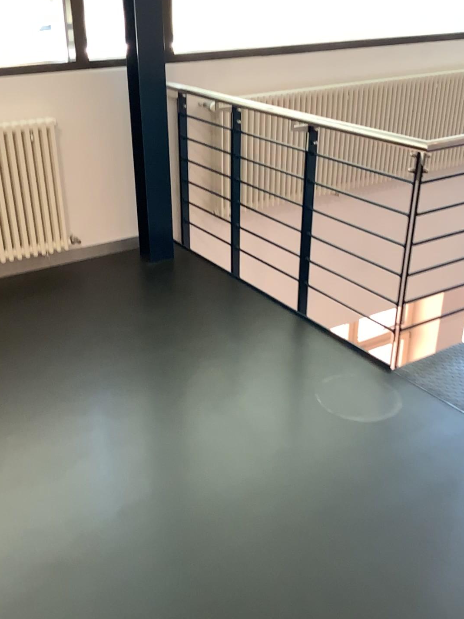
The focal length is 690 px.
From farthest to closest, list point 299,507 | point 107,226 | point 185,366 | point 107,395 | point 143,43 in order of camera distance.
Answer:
point 107,226
point 143,43
point 185,366
point 107,395
point 299,507

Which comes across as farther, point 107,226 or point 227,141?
point 107,226

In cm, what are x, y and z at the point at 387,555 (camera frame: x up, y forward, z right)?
(-73, 206, 46)

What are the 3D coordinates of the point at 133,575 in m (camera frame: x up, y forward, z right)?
(-0.76, 1.98, -0.28)

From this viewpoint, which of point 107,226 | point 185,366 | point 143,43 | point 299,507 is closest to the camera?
point 299,507

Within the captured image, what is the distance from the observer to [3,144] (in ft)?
11.9

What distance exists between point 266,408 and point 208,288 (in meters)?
1.21

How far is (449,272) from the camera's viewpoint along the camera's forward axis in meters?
3.26

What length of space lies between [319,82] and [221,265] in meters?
1.55

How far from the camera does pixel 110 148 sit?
409 cm

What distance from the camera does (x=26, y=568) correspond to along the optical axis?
6.58 feet

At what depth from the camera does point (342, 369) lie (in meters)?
3.06

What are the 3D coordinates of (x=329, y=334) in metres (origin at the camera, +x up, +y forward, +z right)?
(-0.12, 3.38, 0.47)

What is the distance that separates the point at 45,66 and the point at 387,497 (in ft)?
9.17

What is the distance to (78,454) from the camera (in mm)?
2479

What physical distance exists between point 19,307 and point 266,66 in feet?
7.73

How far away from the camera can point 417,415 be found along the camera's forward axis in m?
2.74

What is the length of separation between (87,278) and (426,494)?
230cm

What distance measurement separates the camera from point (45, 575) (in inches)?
78.1

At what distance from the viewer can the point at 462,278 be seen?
10.7ft

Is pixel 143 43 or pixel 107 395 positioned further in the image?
pixel 143 43

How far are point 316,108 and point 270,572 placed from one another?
3492mm
